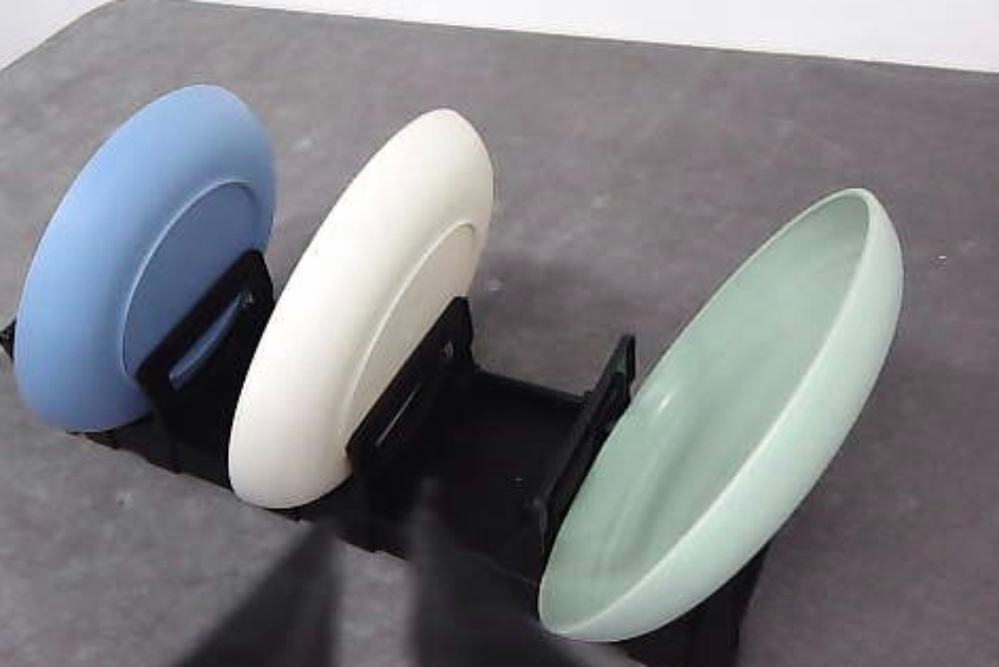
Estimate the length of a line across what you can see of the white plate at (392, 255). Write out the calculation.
Real span ≈ 18.3 cm
Edges: (240, 497), (475, 132)
Apparent span = √((475 − 240)² + (497 − 132)²) = 434 px
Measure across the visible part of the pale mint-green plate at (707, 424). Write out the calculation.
Real span ≈ 16.8 cm
Edges: (577, 635), (888, 220)
Apparent span = √((888 − 577)² + (635 − 220)²) = 519 px
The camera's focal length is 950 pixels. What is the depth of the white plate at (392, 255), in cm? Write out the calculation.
Distance from the camera = focal length × real span ÷ apparent span = 950 × 18.3 ÷ 434 = 40.1 cm
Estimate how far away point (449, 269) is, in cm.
44.0
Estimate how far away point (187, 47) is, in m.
0.95
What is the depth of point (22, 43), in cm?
127.8
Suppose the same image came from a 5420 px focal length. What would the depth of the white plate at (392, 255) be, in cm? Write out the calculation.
Distance from the camera = focal length × real span ÷ apparent span = 5420 × 18.3 ÷ 434 = 228.5 cm
